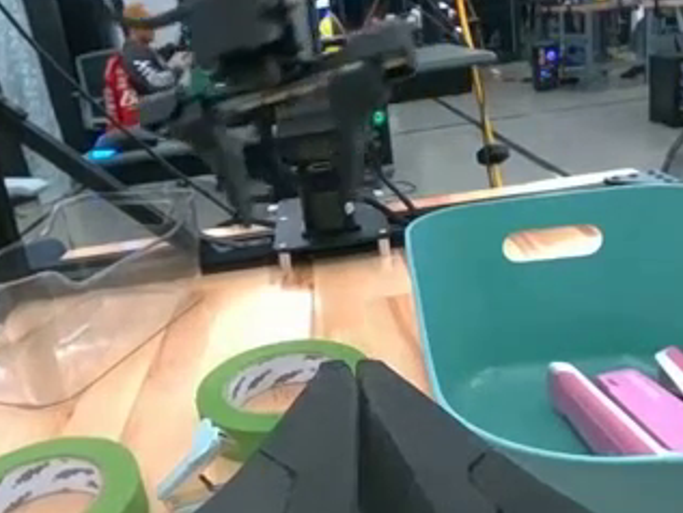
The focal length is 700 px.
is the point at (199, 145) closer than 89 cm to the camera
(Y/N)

Y.

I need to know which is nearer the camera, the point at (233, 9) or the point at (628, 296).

point at (233, 9)

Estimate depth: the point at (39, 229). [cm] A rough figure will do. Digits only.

75

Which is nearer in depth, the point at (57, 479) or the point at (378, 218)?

point at (57, 479)

